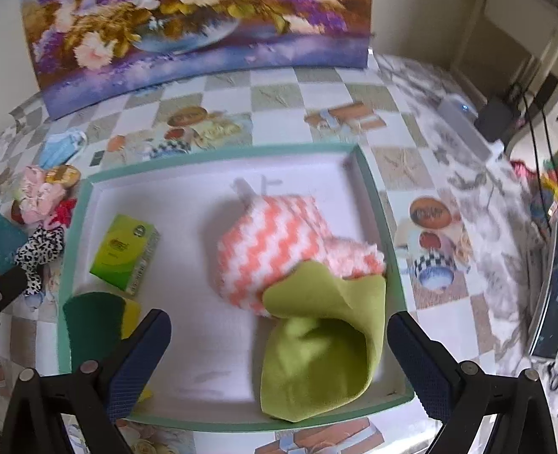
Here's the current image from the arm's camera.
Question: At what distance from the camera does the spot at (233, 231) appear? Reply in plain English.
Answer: In camera coordinates, the spot at (233, 231) has a depth of 0.164 m.

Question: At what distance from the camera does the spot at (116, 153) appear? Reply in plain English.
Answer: In camera coordinates, the spot at (116, 153) has a depth of 0.279 m.

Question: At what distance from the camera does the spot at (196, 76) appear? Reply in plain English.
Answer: In camera coordinates, the spot at (196, 76) has a depth of 0.346 m.

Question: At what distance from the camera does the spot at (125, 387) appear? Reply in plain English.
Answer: In camera coordinates, the spot at (125, 387) has a depth of 0.060 m.

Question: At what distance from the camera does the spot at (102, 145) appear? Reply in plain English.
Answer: In camera coordinates, the spot at (102, 145) has a depth of 0.288 m.

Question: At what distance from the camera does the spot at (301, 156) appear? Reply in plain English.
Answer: In camera coordinates, the spot at (301, 156) has a depth of 0.250 m.

